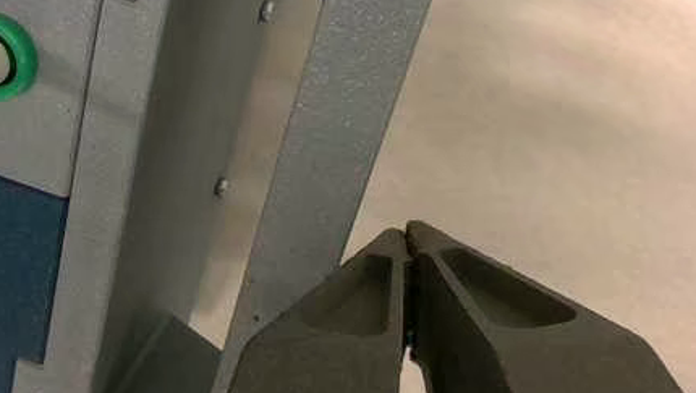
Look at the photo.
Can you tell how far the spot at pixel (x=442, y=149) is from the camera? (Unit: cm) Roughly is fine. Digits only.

21

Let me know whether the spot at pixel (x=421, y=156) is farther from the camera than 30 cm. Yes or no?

No

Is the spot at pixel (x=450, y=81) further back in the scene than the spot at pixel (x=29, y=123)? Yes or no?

Yes

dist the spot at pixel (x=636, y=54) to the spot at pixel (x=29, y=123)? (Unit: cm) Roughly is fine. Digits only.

15

